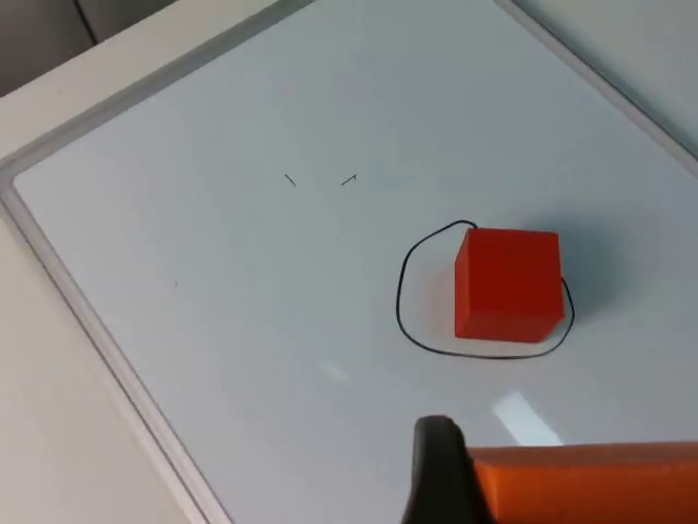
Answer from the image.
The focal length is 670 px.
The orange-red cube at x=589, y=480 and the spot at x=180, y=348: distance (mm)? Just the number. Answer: 336
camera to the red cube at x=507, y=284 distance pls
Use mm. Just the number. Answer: 356
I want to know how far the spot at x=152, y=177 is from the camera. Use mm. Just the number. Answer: 442
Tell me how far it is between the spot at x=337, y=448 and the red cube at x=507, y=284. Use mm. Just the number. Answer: 130
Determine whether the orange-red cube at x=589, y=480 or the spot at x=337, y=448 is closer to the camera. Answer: orange-red cube at x=589, y=480
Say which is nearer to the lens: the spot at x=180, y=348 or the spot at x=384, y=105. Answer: spot at x=180, y=348
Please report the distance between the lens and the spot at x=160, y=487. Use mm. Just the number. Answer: 371
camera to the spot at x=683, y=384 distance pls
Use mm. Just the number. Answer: 389
